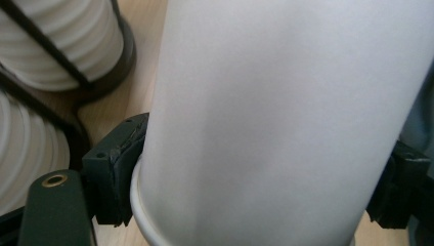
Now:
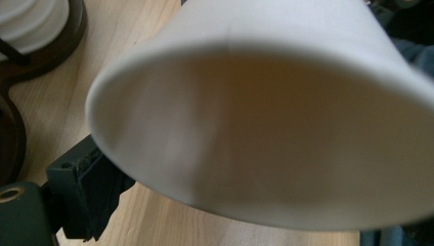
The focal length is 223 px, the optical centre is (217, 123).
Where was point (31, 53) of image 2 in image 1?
[95, 81]
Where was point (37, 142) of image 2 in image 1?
hidden
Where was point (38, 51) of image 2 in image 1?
[100, 80]
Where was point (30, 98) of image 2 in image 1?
[92, 118]
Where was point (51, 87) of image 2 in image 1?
[108, 108]
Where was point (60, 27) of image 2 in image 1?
[117, 59]
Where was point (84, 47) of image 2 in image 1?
[133, 75]
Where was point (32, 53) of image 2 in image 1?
[96, 81]
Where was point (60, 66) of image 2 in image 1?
[115, 90]
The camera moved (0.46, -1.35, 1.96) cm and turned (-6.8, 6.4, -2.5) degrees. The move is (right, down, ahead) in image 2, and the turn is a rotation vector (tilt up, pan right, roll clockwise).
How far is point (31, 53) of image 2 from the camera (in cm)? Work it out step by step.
Match in image 1: (95, 81)
Lens distortion: small
With the camera's turn undone = (95, 81) rotated by (6.8, -6.4, 2.5) degrees = (58, 42)
Shift in x = 58 − 31 = 27 px
Pixels from centre = 58 − 217 = -159 px
Depth = (focal length × move right − pixels from centre × move ahead) ÷ shift = (223 × 0.46 − (-159) × 1.96) ÷ 27 = (102.58 − (-311.64)) ÷ 27 = 414.22 ÷ 27 = 15.3 cm
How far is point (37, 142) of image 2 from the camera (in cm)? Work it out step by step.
Match in image 1: hidden, so can't triangulate
Estimated depth ≈ 14.5 cm
